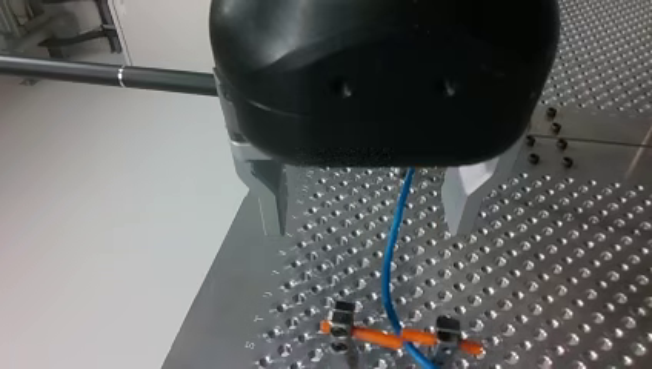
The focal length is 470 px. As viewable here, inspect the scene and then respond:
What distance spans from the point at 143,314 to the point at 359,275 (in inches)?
38.24

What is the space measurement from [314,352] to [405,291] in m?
0.080

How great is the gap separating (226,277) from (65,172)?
1.446 m

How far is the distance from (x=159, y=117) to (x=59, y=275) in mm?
746

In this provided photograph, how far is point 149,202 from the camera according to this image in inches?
56.80

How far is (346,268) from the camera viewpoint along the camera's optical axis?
35.1 centimetres

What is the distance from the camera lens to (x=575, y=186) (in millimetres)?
419

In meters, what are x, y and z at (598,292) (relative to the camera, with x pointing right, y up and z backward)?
(0.190, -0.069, -0.332)

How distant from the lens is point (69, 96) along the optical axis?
6.240 feet

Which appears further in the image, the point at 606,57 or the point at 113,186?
the point at 113,186

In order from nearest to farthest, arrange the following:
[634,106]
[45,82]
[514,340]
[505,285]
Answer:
[514,340], [505,285], [634,106], [45,82]

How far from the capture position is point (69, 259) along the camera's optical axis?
1284 mm

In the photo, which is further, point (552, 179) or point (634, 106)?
point (634, 106)

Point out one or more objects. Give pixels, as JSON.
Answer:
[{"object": "blue cable", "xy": [388, 262]}]

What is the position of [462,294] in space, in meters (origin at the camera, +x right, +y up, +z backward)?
(0.093, -0.071, -0.332)

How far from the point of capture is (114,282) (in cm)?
122.5

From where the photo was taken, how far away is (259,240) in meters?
0.372

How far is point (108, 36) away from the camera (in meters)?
2.106
